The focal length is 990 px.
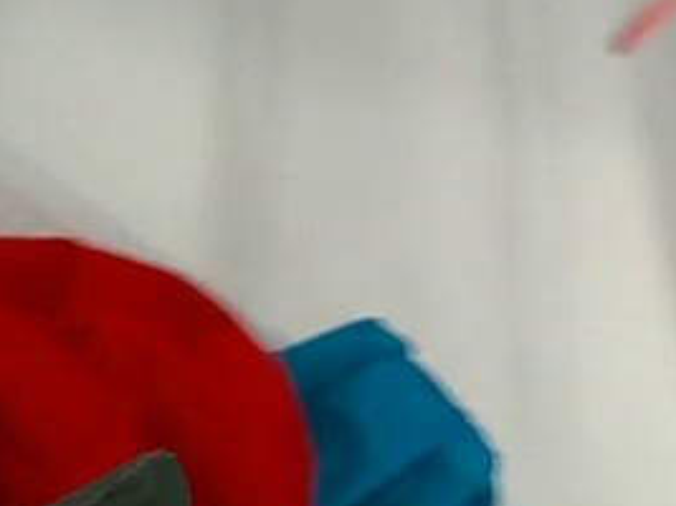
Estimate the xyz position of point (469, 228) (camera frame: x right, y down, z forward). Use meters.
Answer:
(0.081, -0.014, 0.604)

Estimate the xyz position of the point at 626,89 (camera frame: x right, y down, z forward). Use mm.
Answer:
(215, -122, 728)

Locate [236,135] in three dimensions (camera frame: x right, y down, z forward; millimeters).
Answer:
(-55, -65, 582)

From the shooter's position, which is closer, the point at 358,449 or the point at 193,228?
the point at 358,449

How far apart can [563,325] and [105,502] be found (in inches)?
19.40

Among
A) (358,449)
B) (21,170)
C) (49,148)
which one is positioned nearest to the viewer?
(358,449)

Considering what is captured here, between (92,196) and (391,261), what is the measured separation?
0.163 m

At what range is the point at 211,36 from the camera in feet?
2.014

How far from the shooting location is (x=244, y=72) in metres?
0.608

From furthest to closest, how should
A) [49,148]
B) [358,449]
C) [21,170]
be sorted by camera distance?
[49,148], [21,170], [358,449]

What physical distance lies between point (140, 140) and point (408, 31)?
211 millimetres

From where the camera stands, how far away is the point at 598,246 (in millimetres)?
634

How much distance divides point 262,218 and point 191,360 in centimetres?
24.7

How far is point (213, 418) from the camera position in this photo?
300 millimetres

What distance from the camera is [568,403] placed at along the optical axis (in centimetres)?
56.2

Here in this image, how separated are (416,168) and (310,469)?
318mm

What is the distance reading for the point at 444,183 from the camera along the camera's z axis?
61.7 cm

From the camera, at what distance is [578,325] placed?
59.4 cm

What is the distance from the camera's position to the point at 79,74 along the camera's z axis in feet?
1.864

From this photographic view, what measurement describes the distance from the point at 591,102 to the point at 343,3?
188 millimetres

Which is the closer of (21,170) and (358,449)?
(358,449)

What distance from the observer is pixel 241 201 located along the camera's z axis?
0.561m
